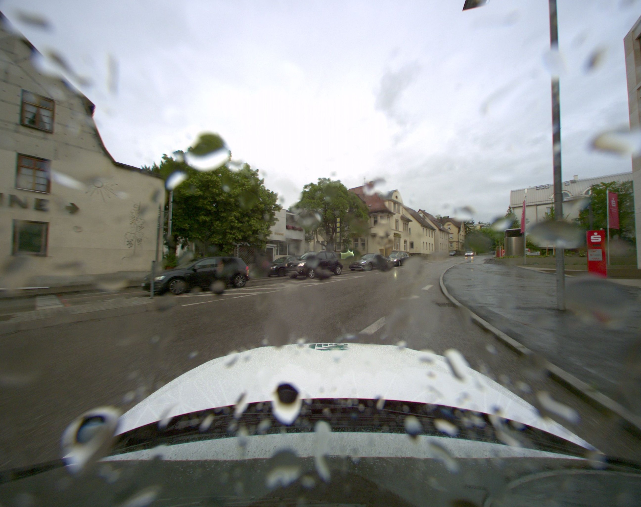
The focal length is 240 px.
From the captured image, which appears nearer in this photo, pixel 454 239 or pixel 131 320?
pixel 131 320

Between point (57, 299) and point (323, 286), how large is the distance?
43.3ft

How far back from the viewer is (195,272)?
9.50 metres

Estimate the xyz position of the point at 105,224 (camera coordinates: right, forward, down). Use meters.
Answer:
(-12.13, 13.26, -1.52)

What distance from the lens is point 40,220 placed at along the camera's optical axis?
11.5 meters

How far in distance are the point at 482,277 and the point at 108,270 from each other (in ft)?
64.3

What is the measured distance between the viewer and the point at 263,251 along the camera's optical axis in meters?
31.2

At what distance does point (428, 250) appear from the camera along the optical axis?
180 feet

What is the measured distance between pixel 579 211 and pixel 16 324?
7022 cm

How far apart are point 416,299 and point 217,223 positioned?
1549 cm

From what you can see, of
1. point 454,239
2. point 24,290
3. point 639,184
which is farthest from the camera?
point 454,239

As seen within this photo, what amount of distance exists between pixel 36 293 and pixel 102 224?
4.16m

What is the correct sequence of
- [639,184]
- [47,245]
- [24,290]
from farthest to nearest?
[639,184], [47,245], [24,290]

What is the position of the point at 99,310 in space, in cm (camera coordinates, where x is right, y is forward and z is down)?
(-524, 558, 134)

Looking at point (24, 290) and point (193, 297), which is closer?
point (193, 297)

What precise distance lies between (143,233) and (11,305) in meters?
5.96

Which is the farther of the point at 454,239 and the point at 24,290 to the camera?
the point at 454,239

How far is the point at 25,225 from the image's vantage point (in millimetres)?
11267

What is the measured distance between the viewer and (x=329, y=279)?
12895 millimetres

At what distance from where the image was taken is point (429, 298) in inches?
294

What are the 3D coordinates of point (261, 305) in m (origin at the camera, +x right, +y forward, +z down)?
(-1.80, 6.74, 1.47)

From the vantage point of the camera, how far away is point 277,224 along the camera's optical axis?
29784 millimetres

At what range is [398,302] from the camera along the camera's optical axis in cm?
695
